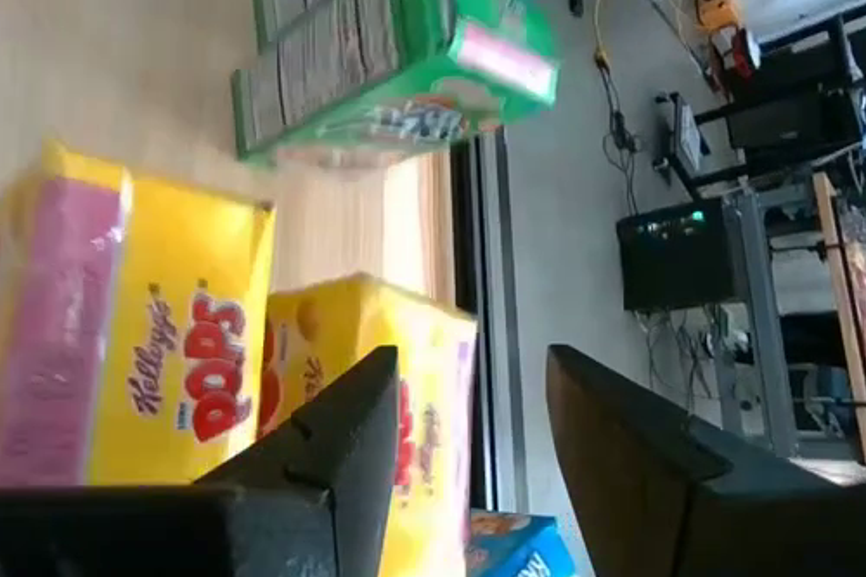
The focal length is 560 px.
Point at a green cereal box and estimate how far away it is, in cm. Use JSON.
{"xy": [413, 63], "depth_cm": 17.8}
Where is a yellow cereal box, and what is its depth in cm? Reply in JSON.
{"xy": [348, 316], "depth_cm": 12.9}
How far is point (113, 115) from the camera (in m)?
0.212
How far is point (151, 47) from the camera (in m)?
0.227
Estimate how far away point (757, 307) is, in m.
2.566
